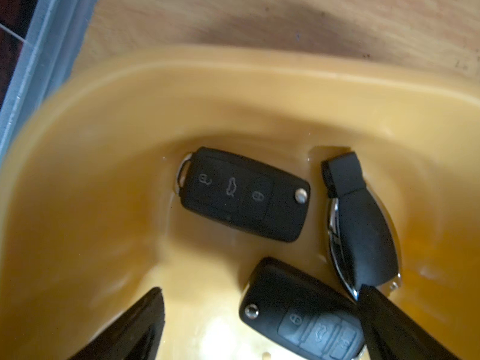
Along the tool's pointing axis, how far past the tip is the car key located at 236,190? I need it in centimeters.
2.5
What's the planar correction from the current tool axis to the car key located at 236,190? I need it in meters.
0.011 left; 0.039 up
